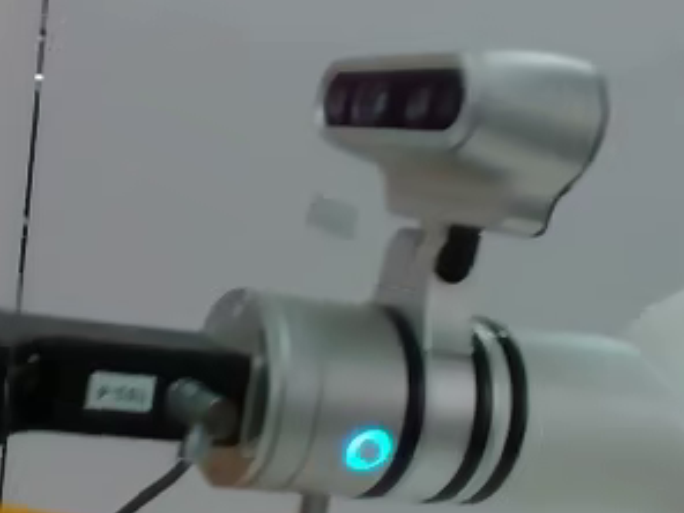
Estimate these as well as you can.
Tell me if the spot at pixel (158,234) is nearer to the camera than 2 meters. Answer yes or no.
yes
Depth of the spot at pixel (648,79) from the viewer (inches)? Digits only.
31.3
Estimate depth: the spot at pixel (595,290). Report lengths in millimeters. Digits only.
792
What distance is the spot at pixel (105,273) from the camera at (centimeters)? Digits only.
85.2
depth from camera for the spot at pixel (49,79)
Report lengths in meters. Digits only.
0.865
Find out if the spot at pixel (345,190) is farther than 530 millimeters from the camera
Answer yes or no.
yes
